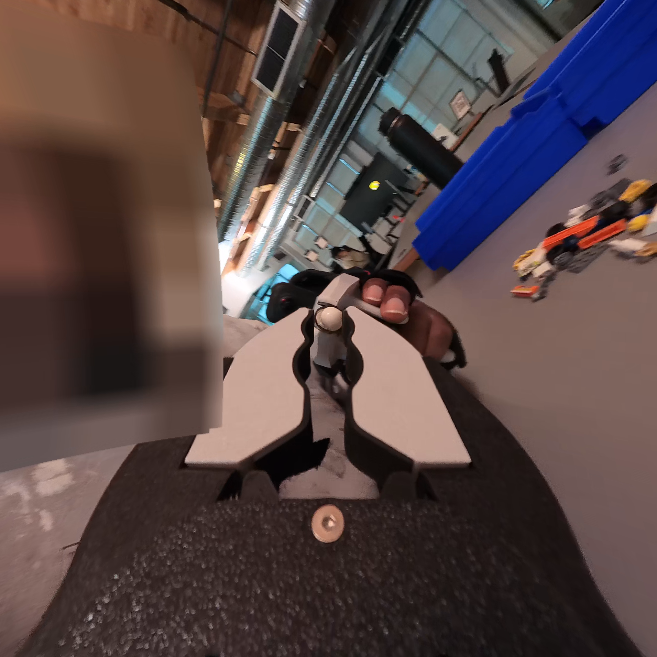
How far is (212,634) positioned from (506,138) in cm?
59.0

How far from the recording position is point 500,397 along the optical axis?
0.808 ft

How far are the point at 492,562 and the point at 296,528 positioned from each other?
0.033 m

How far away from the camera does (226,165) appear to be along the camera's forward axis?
14.297 feet

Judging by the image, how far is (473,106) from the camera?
174.26 inches

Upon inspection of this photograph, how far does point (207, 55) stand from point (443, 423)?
4.424m

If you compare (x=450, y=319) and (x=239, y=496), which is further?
(x=450, y=319)

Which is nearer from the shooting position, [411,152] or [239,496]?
[239,496]

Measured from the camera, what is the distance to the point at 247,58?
3.519 meters

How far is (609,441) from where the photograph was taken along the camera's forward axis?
15.8cm

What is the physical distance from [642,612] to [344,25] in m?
6.474

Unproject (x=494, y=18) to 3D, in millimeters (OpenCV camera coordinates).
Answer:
(2791, -5190, 4670)

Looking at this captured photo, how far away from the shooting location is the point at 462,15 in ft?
16.024

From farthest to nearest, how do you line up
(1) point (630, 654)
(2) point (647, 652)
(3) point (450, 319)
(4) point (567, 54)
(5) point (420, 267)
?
(5) point (420, 267), (4) point (567, 54), (3) point (450, 319), (2) point (647, 652), (1) point (630, 654)

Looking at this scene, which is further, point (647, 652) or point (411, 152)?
point (411, 152)

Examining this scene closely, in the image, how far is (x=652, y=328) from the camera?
0.583 feet

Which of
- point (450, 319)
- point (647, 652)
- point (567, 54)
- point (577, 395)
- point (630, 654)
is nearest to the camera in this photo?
point (630, 654)

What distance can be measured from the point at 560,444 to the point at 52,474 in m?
0.364

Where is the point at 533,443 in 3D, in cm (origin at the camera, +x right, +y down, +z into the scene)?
(14.5, 8.2, 19.5)

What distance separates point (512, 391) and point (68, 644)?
281mm

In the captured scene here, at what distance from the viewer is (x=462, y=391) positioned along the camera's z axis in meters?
0.082

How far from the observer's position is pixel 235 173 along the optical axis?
3.666 m

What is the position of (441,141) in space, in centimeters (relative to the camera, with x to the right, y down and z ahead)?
(106.0, -173.6, 258.2)
